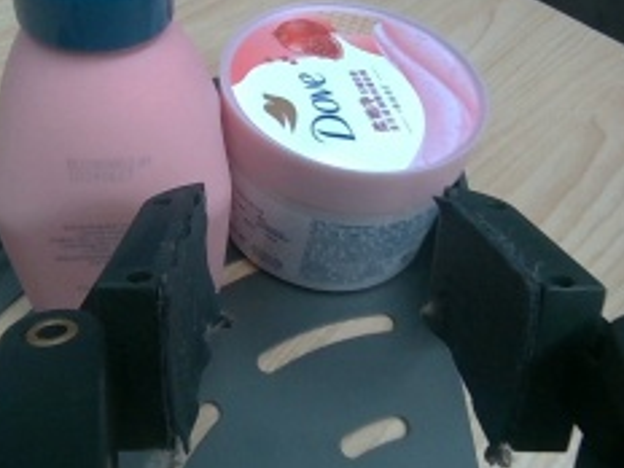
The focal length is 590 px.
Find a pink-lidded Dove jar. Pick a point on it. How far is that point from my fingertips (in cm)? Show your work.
Where the fingertips would meet: at (319, 254), depth ≈ 11.4 cm
Pink-lidded Dove jar: at (353, 98), depth ≈ 20.1 cm
Forward = object depth − fingertip depth = 20.1 − 11.4 = 8.7 cm
Right of the fingertips ≈ 1.9 cm
Down from the fingertips ≈ -4.8 cm
Straight-line distance = √(forward² + right² + down²) = √(8.7² + 1.9² + (-4.8)²) = 10.1 cm
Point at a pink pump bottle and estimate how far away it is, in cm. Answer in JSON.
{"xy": [108, 108], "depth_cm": 14.3}
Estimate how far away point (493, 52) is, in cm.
35.9
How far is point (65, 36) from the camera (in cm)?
13.3
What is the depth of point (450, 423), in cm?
20.5
